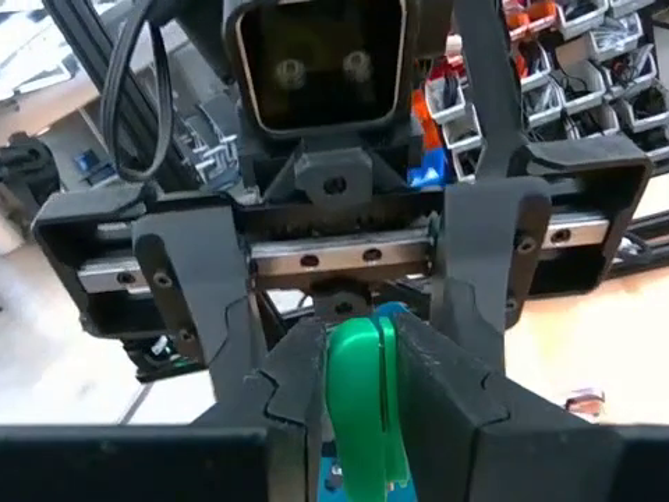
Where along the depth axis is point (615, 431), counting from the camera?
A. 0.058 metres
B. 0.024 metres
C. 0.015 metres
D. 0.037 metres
D. 0.037 metres
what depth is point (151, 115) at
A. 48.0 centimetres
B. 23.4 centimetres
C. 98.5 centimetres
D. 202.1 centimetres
A. 48.0 centimetres
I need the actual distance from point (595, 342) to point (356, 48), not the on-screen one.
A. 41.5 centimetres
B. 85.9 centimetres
A. 41.5 centimetres
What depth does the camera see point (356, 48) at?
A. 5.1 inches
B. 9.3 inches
A. 5.1 inches
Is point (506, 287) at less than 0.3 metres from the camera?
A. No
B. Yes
B. Yes
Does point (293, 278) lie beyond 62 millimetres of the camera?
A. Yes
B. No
A. Yes
